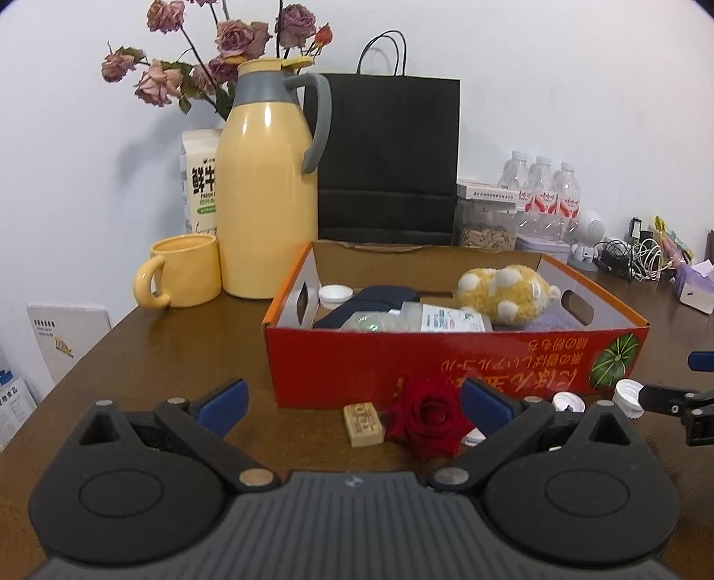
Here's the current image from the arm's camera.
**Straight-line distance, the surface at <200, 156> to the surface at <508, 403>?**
About 49.5 cm.

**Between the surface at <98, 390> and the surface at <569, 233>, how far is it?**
It's about 81.8 cm.

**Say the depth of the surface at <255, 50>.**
Roughly 35.4 cm.

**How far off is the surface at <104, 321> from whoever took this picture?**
It's roughly 71.6 cm from the lens.

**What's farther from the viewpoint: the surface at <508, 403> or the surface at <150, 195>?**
The surface at <150, 195> is further away.

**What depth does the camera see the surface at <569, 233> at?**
About 60.0 cm.

